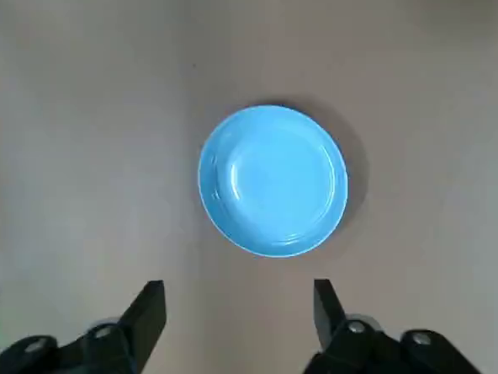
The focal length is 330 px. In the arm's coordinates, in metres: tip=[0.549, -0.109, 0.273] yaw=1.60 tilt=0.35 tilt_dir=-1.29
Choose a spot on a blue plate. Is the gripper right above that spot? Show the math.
Blue plate: at (273, 176)
Going straight down, the gripper lands at: (324, 176)
Gap right in the picture ~ -0.066 m
Gap up in the picture ~ -0.004 m
Picture right, in the arm's axes = (cos(yaw), sin(yaw)) = (cos(1.60), sin(1.60)) = (-0.029, 1.000)
Picture up, in the arm's axes = (-sin(yaw), cos(yaw)) = (-1.000, -0.029)
Move = gap right * picture right + gap up * picture up = -0.066 * (-0.029, 1.000) + (-0.004) * (-1.000, -0.029) = (0.006, -0.066) m
Target = tip + move = (0.549, -0.109) + (0.006, -0.066) = (0.555, -0.175) m
Distance to move = sqrt(0.006**2 + (-0.066)**2) = 0.066 m
Lined up (within 0.02 m)? 0.066 >= 0.02, so no
